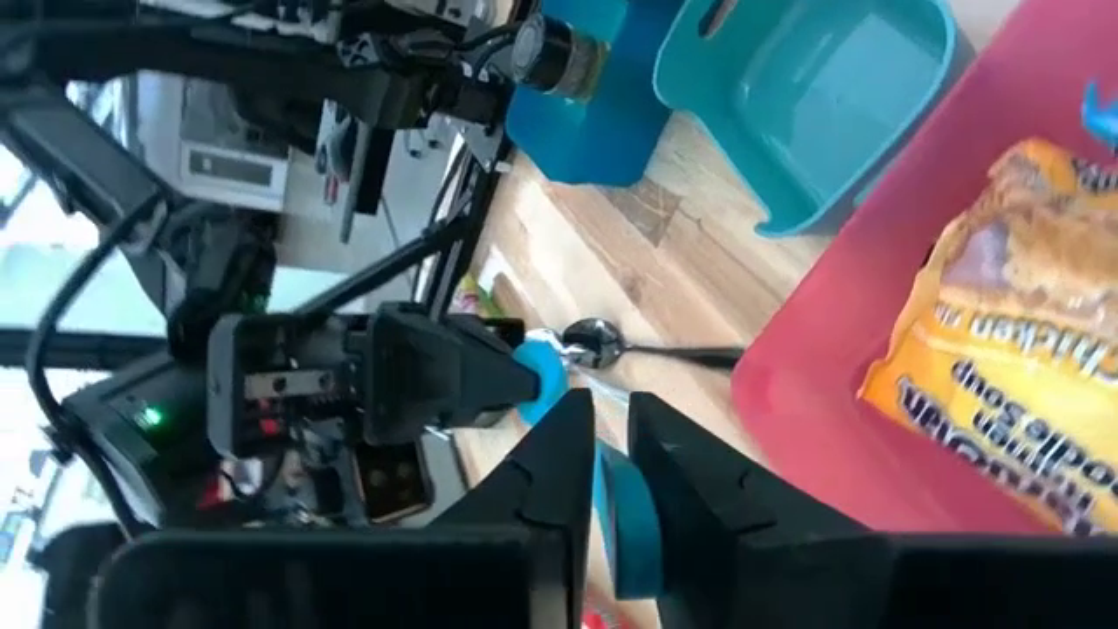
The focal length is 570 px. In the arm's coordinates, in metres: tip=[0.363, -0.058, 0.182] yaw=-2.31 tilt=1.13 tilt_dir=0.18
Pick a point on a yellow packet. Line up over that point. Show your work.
Yellow packet: at (996, 376)
Spot straight below the gripper: (993, 426)
Offset right in the image ≈ 0.004 m
Offset up in the image ≈ 0.016 m
Image right, in the arm's axes = (cos(yaw), sin(yaw)) = (cos(-2.31), sin(-2.31)) = (-0.674, -0.739)
Image up, in the arm's axes = (-sin(yaw), cos(yaw)) = (0.739, -0.674)
Move = offset right × image right + offset up × image up = 0.004 × (-0.674, -0.739) + 0.016 × (0.739, -0.674) = (0.009, -0.014) m
Goal = tip + move = (0.363, -0.058) + (0.009, -0.014) = (0.372, -0.072) m
Distance to move = √(0.009² + (-0.014)²) = 0.017 m
Already lined up (within 0.02 m)? 0.017 < 0.02, so yes
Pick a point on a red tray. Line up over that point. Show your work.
Red tray: at (870, 469)
Spot straight below the gripper: (993, 426)
Offset right in the image ≈ -0.059 m
Offset up in the image ≈ -0.016 m
Image right, in the arm's axes = (cos(yaw), sin(yaw)) = (cos(-2.31), sin(-2.31)) = (-0.674, -0.739)
Image up, in the arm's axes = (-sin(yaw), cos(yaw)) = (0.739, -0.674)
Move = offset right × image right + offset up × image up = -0.059 × (-0.674, -0.739) + (-0.016) × (0.739, -0.674) = (0.028, 0.054) m
Goal = tip + move = (0.363, -0.058) + (0.028, 0.054) = (0.391, -0.004) m
Distance to move = √(0.028² + 0.054²) = 0.061 m
Already lined up (within 0.02 m)? 0.061 ≥ 0.02, so no
